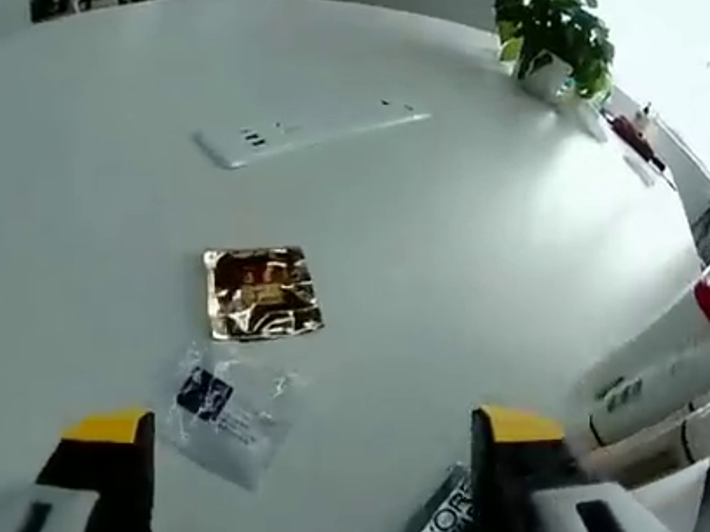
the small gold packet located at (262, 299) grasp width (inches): 2.4
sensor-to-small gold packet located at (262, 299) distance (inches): 8.1
